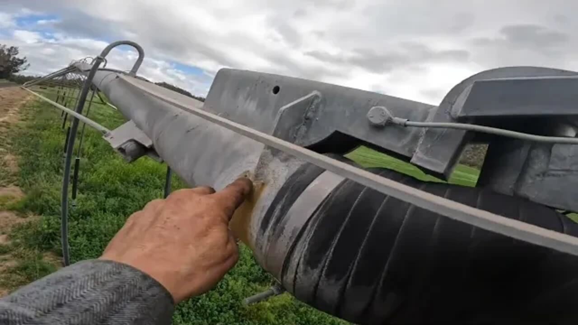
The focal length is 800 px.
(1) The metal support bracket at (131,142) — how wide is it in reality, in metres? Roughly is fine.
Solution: around 0.1 meters
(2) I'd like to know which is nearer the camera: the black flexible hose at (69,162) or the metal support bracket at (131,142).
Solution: the metal support bracket
